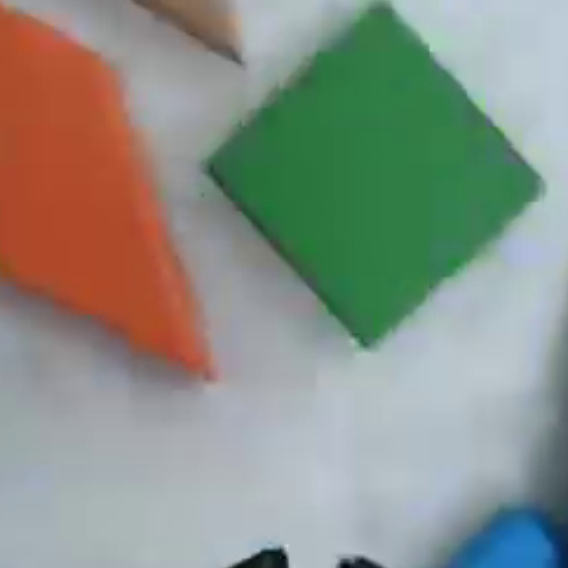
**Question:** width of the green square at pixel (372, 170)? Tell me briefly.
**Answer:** Maybe 3.5 cm.

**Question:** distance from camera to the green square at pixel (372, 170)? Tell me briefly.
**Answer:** I'd estimate 15.2 cm.

